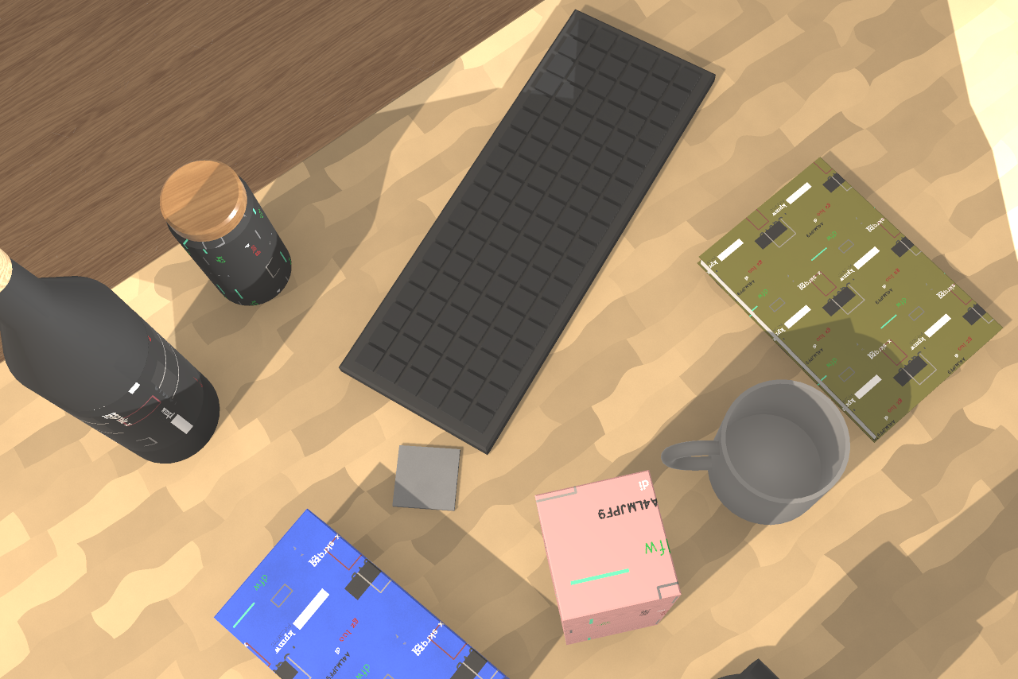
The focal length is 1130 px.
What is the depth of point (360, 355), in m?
0.844
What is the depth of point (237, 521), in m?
0.826
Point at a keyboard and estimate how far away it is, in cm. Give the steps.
Position in the image: (527, 230)
Edge pixels: (412, 411), (638, 39)
Span in pixels = sqrt((638 - 412)^2 + (411 - 39)^2) = 435 px
Actual span ≈ 35.7 cm
Distance from the camera = focal length * actual span / span in pixels = 1130 * 35.7 / 435 = 92.7 cm
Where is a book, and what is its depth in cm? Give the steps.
Position in the image: (848, 297)
Edge pixels: (761, 205), (938, 385)
Span in pixels = sqrt((938 - 761)^2 + (385 - 205)^2) = 252 px
Actual span ≈ 18.6 cm
Distance from the camera = focal length * actual span / span in pixels = 1130 * 18.6 / 252 = 83.4 cm
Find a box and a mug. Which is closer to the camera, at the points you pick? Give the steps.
Box: at (608, 556), depth ≈ 60.8 cm
Mug: at (771, 452), depth ≈ 81.6 cm
Comparison: 60.8 < 81.6
Closer: box
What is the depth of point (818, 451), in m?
0.811
